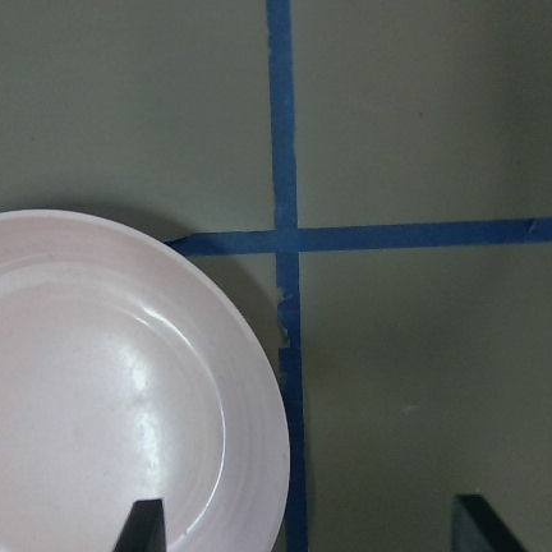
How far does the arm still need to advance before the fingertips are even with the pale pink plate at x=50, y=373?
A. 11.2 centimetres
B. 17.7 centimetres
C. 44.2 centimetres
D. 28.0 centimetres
A.
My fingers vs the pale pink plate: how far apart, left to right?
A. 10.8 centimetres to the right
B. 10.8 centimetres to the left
B.
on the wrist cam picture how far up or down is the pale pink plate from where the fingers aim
1.6 centimetres up
